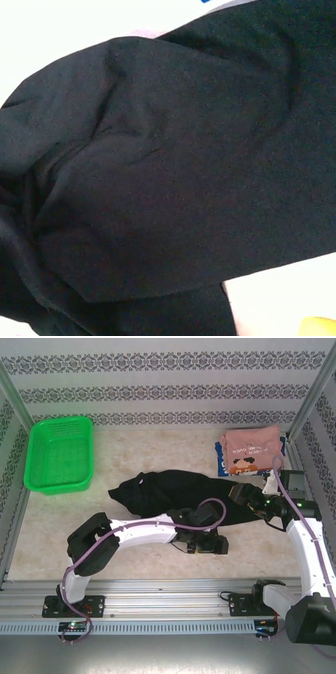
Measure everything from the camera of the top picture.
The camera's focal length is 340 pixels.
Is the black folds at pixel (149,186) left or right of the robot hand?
right
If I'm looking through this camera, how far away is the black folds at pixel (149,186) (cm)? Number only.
31.3
